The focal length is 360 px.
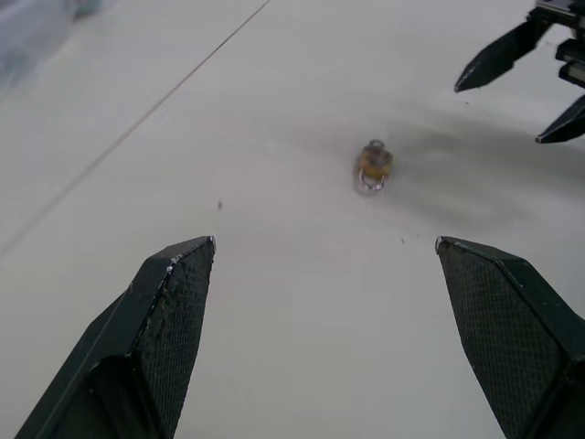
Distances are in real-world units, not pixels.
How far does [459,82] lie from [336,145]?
96 mm

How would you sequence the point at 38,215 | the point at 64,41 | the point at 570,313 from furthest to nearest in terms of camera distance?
the point at 64,41
the point at 38,215
the point at 570,313

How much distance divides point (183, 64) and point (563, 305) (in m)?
0.341

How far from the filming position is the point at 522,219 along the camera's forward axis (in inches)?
9.59

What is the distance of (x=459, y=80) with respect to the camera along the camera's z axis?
25.4 cm

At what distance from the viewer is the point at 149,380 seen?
61mm

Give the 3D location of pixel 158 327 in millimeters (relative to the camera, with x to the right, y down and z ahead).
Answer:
(-24, 19, 65)

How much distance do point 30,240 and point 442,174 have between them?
0.903ft

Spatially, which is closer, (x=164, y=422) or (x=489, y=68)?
(x=164, y=422)

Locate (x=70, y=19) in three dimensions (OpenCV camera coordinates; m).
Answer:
(-0.214, -0.196, 0.343)

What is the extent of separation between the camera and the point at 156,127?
0.274m

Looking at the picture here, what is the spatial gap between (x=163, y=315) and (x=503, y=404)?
68mm

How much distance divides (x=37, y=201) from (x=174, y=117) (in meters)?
0.112

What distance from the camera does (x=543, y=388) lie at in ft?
0.200

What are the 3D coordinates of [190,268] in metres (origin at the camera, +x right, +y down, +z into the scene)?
(-0.023, 0.010, 0.081)

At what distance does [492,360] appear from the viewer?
0.074 meters

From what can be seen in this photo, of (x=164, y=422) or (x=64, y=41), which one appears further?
(x=64, y=41)

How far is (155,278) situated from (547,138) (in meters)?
0.251

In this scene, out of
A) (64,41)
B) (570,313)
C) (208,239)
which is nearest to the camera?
(570,313)

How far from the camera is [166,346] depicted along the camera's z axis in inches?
2.65

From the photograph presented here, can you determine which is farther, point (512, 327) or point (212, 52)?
point (212, 52)

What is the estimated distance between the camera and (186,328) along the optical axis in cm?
7.7

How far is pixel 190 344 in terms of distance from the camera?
0.261 feet
